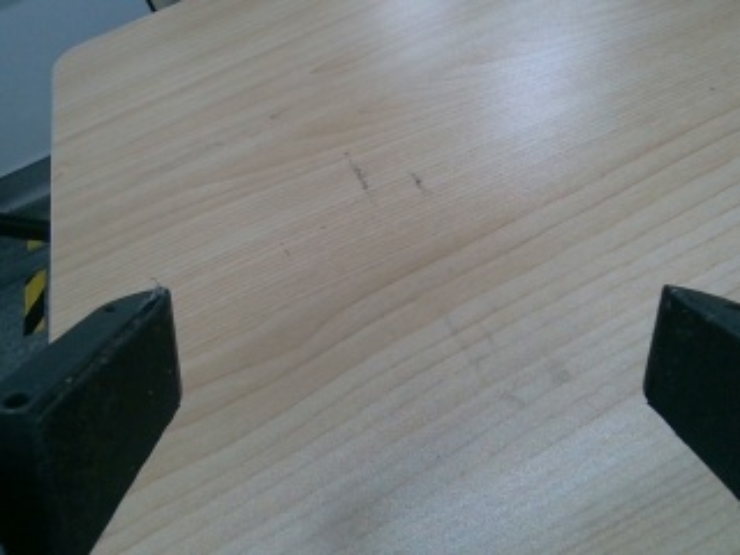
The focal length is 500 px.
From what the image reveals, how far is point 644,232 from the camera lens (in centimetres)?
18.3

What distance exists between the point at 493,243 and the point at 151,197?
171mm

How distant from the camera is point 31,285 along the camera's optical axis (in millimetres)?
1152

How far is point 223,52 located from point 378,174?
0.571 ft

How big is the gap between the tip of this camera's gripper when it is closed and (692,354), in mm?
56

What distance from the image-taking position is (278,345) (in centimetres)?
18.6

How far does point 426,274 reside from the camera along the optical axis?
19.2 centimetres

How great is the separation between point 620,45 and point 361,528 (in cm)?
24.6

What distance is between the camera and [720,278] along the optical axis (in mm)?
167

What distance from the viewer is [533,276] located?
0.596 ft

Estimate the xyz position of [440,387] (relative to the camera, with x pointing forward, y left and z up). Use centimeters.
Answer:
(16.5, -2.3, -3.6)

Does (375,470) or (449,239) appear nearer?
(375,470)

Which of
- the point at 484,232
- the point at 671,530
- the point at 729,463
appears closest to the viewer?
the point at 729,463

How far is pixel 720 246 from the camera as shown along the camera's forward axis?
6.86 inches

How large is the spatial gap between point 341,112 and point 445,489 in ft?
0.624

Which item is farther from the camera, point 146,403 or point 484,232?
point 484,232

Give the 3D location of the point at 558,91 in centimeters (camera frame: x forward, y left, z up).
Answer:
(23.6, -8.8, 8.7)

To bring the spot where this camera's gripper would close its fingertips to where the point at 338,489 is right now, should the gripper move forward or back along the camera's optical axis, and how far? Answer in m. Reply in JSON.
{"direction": "forward", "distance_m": 0.039}

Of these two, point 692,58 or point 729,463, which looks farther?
point 692,58

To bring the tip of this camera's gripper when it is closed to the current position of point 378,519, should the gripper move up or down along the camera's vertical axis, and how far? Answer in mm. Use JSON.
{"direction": "down", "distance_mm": 63}

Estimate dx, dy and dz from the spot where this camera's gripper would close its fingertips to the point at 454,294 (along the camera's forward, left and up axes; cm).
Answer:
(7.0, -2.4, 0.1)

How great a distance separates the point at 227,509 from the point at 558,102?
0.706 ft

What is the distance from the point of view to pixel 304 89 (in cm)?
28.0

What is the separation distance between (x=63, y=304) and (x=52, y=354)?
0.174 meters

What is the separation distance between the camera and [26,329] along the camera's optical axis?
1073 millimetres

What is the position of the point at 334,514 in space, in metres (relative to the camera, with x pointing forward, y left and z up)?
(0.149, 0.011, -0.071)

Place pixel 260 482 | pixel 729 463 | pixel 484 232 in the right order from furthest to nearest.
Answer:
pixel 484 232, pixel 260 482, pixel 729 463
